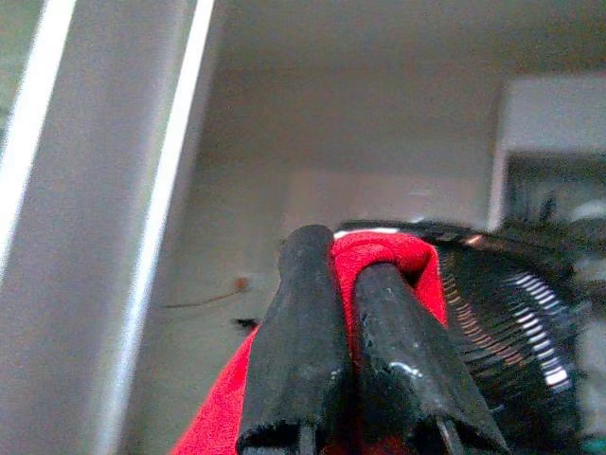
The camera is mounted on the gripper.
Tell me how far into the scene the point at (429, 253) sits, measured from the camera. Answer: ~85mm.
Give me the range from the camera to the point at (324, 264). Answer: ~75mm.
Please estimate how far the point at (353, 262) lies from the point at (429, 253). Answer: ~20mm.
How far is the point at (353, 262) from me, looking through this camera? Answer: ~77mm.
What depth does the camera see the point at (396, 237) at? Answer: ~83mm.
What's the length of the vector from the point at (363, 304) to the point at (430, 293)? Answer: ~20mm.
